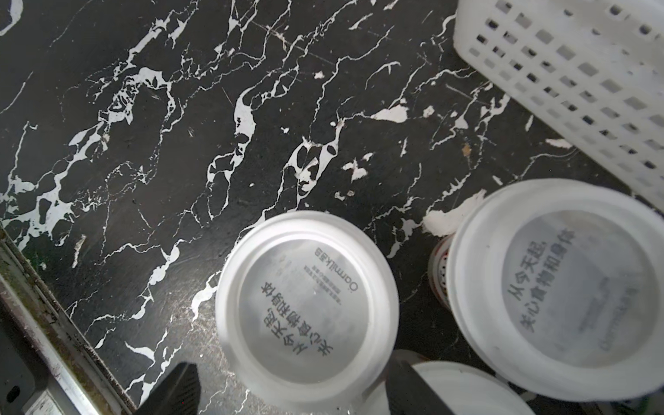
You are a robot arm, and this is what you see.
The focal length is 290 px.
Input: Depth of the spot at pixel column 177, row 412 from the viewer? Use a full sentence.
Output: From the viewpoint of this photo, the spot at pixel column 177, row 412 is 7.2 cm away.
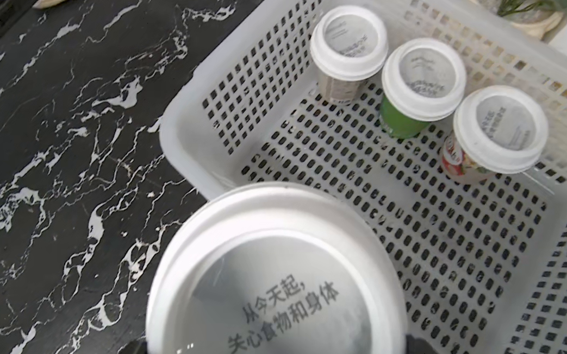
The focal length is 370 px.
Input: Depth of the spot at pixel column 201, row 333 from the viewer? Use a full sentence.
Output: From the viewpoint of this photo, the spot at pixel column 201, row 333 is 9.0 cm away.
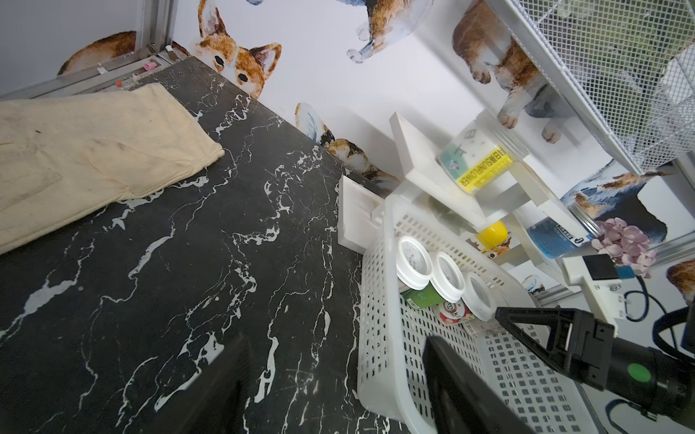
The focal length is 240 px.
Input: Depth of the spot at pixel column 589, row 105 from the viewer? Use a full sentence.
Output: From the viewpoint of this photo, the spot at pixel column 589, row 105 is 32.9 cm away.
